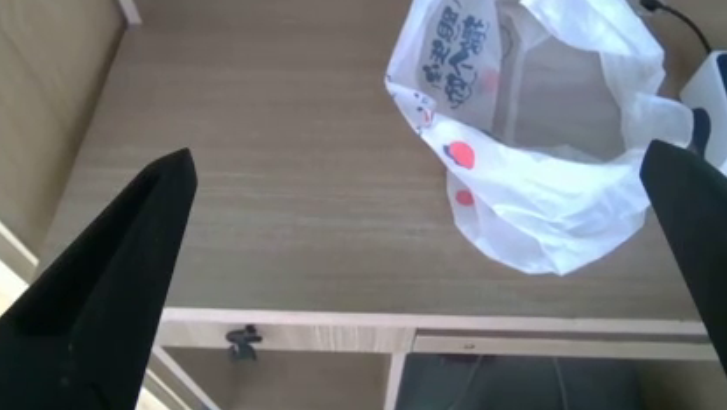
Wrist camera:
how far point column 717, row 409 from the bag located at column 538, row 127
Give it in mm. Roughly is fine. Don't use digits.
Six hundred thirteen millimetres.
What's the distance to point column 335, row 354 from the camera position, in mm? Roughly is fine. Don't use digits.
One thousand forty millimetres.
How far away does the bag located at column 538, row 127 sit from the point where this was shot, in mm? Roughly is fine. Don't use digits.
Five hundred fifty-three millimetres.
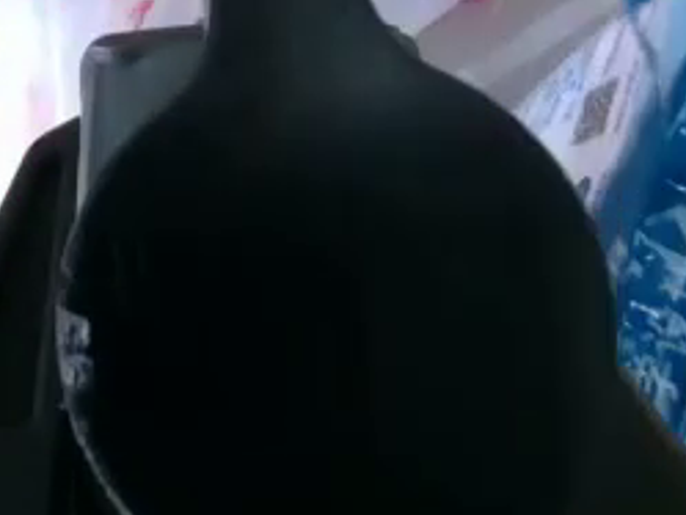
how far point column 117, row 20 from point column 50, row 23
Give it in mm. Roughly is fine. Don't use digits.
Twenty-two millimetres.
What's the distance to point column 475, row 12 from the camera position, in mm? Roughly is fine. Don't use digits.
Two hundred seventy-three millimetres.
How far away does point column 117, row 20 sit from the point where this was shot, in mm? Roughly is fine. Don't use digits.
Two hundred forty-one millimetres.
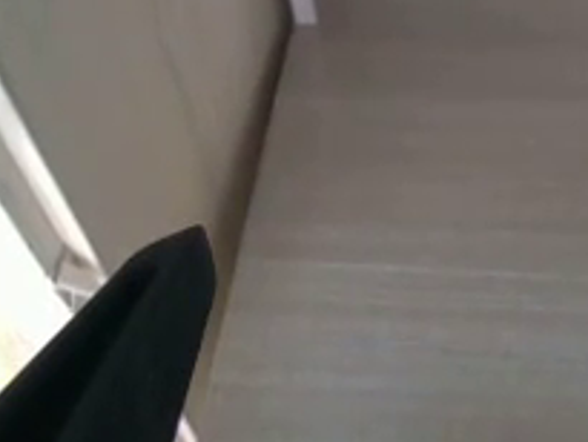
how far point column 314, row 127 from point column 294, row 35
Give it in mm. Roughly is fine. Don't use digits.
Eighty-six millimetres.
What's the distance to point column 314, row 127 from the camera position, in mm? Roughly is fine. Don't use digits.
Five hundred ninety-six millimetres.
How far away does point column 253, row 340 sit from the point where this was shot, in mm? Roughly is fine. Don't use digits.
Five hundred nine millimetres.
